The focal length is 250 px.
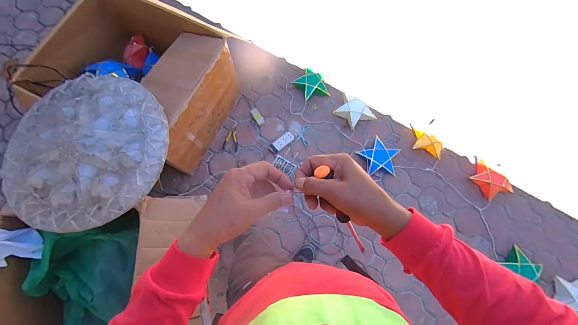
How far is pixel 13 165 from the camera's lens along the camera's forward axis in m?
0.99

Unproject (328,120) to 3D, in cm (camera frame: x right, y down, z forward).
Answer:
(25.6, -27.3, 160.0)

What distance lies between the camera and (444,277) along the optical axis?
0.915 feet

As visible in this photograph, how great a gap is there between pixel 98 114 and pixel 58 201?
0.36 m

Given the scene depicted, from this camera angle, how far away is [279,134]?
1.56 m

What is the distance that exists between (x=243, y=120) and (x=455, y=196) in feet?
4.55

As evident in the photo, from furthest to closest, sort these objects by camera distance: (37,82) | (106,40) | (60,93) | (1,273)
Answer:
(106,40) → (37,82) → (60,93) → (1,273)

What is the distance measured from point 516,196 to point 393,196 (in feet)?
2.51

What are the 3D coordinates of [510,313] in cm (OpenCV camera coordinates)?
(23.3, 15.9, 26.1)

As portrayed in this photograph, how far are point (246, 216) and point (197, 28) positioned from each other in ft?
4.08

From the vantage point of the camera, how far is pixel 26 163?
100.7cm

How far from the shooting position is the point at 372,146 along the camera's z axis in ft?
5.03

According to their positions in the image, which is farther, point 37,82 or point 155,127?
point 37,82

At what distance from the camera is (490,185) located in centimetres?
145.7

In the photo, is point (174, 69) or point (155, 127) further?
point (174, 69)

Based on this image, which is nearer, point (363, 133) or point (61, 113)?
point (61, 113)

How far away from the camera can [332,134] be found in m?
1.58

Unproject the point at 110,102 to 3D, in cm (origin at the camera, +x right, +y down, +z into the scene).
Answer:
(-72.8, -24.4, 101.1)

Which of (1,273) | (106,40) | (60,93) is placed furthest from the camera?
(106,40)

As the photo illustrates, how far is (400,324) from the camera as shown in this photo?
27.3cm

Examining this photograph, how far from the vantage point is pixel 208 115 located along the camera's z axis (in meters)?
1.29

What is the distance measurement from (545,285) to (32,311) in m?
2.46

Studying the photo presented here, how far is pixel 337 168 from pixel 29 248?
1318 millimetres
